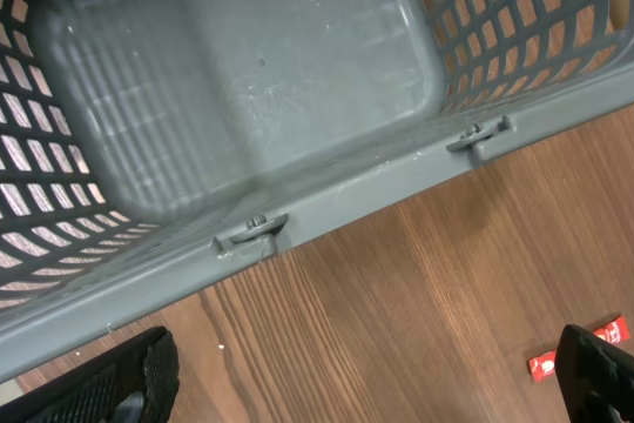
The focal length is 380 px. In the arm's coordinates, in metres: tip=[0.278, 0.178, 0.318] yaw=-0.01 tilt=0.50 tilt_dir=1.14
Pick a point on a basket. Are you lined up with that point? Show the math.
Basket: at (226, 140)
Spot straight below the gripper: (300, 240)
Error right in the picture ≈ -0.077 m
Error up in the picture ≈ 0.103 m
Picture right, in the arm's axes = (cos(yaw), sin(yaw)) = (cos(-0.01), sin(-0.01)) = (1.000, -0.010)
Picture up, in the arm's axes = (-sin(yaw), cos(yaw)) = (0.010, 1.000)
Move = error right × picture right + error up × picture up = -0.077 × (1.000, -0.010) + 0.103 × (0.010, 1.000) = (-0.076, 0.104) m
Goal = tip + move = (0.278, 0.178) + (-0.076, 0.104) = (0.202, 0.282) m
Length of the move = √((-0.076)² + 0.104²) = 0.129 m
Lined up (within 0.02 m)? 0.129 ≥ 0.02, so no
